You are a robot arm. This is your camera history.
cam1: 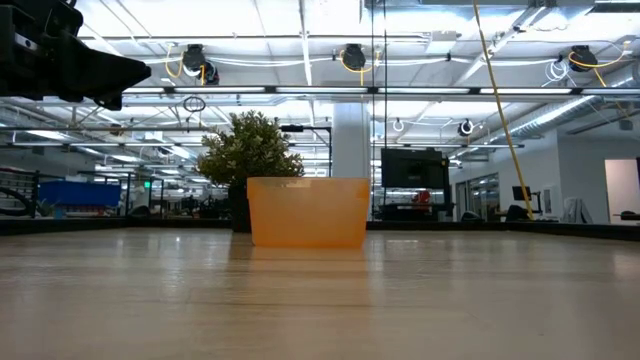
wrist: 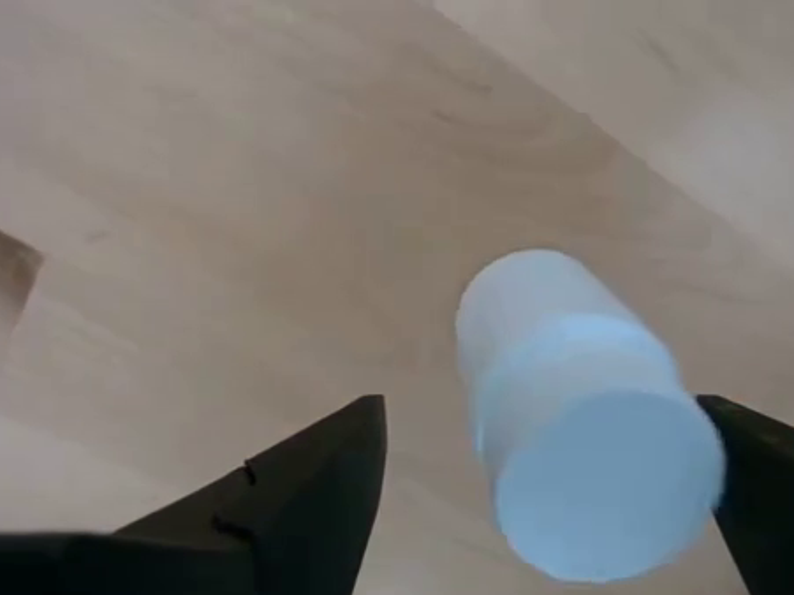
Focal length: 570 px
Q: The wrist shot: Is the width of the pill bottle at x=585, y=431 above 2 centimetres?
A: yes
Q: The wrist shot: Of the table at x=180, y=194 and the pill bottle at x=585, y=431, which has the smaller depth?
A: the pill bottle
